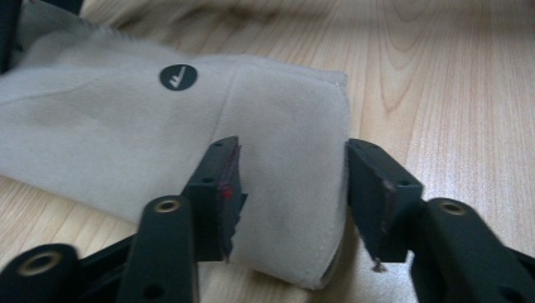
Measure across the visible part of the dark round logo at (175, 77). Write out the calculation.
True size ≈ 1.7 cm
Endpoints: (160, 77), (196, 77)
Apparent size = 196 − 160 = 36 px
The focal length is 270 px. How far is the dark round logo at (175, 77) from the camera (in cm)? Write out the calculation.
Distance from the camera = focal length × true size ÷ apparent size = 270 × 1.7 ÷ 36 = 12.8 cm
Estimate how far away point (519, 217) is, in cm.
10.2
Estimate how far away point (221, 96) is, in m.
0.13
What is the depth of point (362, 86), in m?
0.14
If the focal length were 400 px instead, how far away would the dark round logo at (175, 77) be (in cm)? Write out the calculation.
Distance from the camera = focal length × true size ÷ apparent size = 400 × 1.7 ÷ 36 = 18.9 cm
